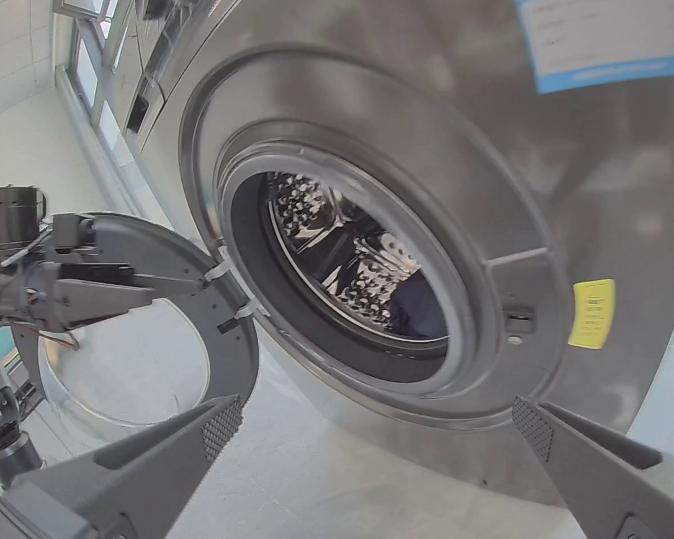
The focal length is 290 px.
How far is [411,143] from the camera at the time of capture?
0.481 ft

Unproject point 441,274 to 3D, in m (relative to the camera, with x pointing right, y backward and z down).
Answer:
(0.069, -0.187, 0.004)

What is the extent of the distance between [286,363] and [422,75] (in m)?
0.545

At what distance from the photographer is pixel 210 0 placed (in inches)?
5.69

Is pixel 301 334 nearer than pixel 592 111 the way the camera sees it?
No

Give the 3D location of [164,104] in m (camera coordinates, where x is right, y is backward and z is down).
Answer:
(-0.187, -0.262, -0.170)

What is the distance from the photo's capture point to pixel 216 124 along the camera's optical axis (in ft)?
0.811

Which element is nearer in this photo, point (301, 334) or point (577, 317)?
point (577, 317)

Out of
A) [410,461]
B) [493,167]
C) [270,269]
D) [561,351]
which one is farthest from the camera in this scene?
[410,461]

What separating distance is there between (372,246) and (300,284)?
10.12 inches

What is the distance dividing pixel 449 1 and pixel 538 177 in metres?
0.085

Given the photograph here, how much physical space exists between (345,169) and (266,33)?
100 mm

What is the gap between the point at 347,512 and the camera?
50.0 centimetres

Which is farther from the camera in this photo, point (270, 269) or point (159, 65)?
point (270, 269)

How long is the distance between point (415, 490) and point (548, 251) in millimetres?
571

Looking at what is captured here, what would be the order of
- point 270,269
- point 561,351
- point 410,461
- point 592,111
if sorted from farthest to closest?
point 410,461 → point 270,269 → point 561,351 → point 592,111

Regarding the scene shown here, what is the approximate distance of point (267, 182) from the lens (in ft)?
1.113

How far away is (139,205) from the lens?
9.440 ft

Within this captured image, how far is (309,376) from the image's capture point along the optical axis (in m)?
0.525

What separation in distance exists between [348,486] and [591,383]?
1.886ft

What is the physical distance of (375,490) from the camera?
0.518m

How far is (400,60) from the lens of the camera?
0.375ft

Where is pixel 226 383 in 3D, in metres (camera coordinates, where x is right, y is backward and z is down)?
(-0.189, -0.471, 0.193)
